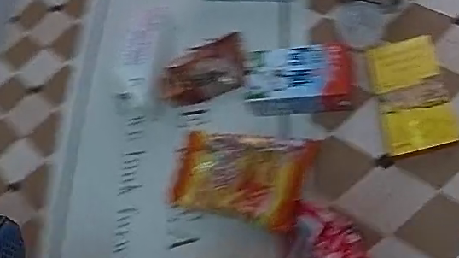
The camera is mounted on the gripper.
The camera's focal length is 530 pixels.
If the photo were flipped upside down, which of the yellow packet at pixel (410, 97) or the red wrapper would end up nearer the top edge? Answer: the red wrapper
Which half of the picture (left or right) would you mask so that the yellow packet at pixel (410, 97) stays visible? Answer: left
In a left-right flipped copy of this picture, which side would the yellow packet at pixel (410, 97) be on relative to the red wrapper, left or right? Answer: left
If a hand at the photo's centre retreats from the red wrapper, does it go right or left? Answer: left
